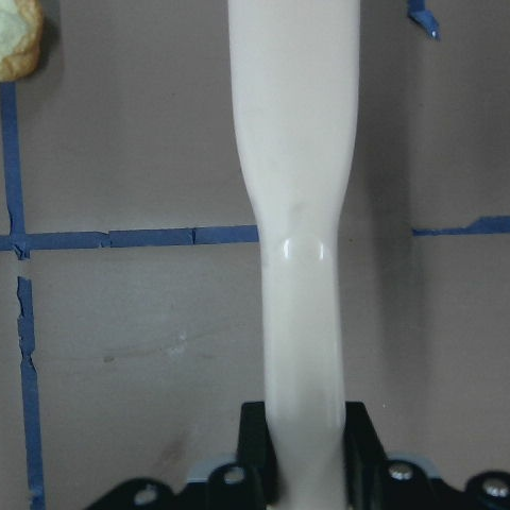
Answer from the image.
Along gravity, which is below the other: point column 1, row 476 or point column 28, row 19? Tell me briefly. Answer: It's point column 1, row 476.
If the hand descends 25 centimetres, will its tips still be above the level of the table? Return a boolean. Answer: False.
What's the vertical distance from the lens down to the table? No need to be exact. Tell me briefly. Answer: It's 29 centimetres up.
